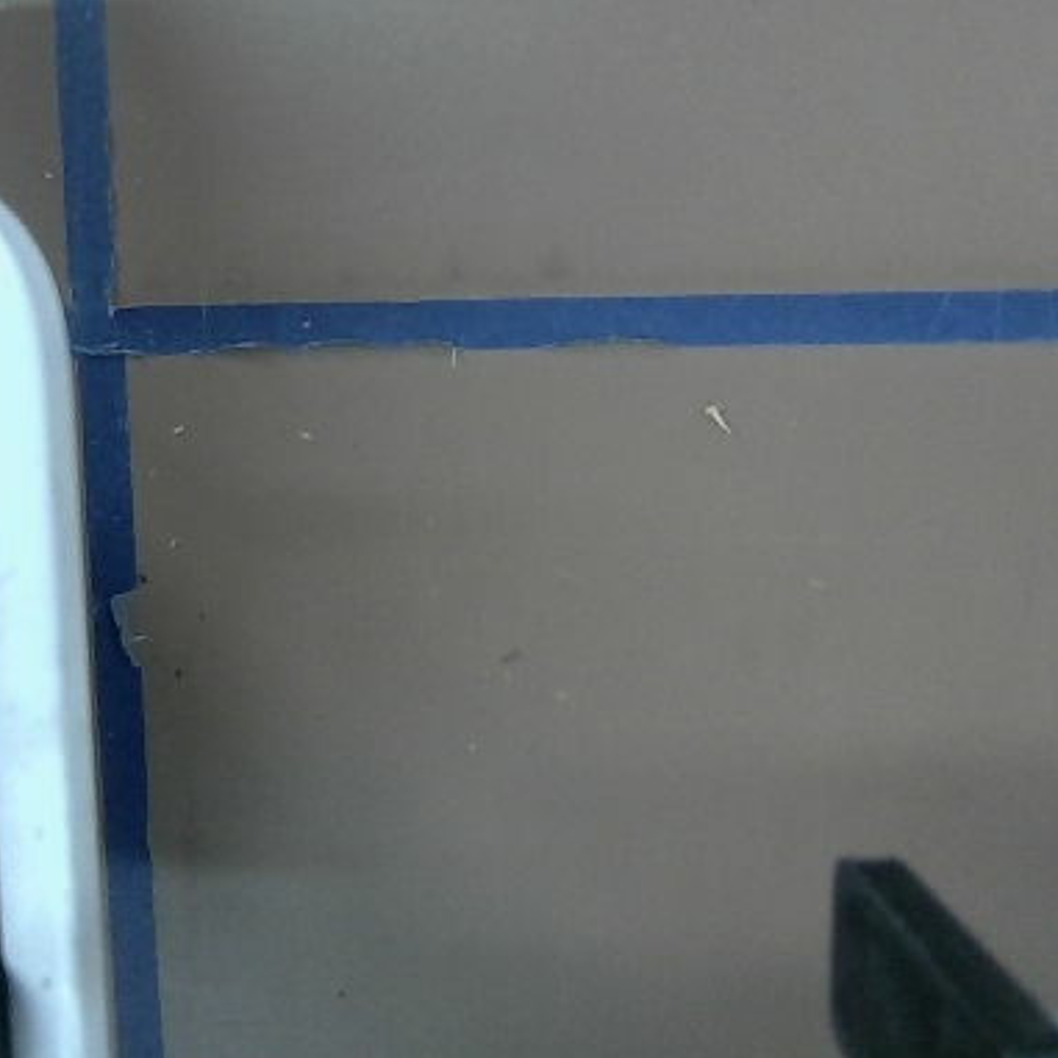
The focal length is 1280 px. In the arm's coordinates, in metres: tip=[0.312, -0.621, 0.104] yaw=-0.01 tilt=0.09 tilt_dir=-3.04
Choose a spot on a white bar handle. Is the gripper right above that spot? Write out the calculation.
White bar handle: at (31, 587)
Spot straight below the gripper: (444, 657)
Offset right in the image ≈ -0.036 m
Offset up in the image ≈ 0.049 m
Image right, in the arm's axes = (cos(yaw), sin(yaw)) = (cos(-0.01), sin(-0.01)) = (1.000, -0.010)
Image up, in the arm's axes = (-sin(yaw), cos(yaw)) = (0.010, 1.000)
Move = offset right × image right + offset up × image up = -0.036 × (1.000, -0.010) + 0.049 × (0.010, 1.000) = (-0.036, 0.049) m
New position = tip + move = (0.312, -0.621) + (-0.036, 0.049) = (0.276, -0.572) m
Distance to move = √((-0.036)² + 0.049²) = 0.061 m
Lined up (within 0.02 m)? 0.061 ≥ 0.02, so no
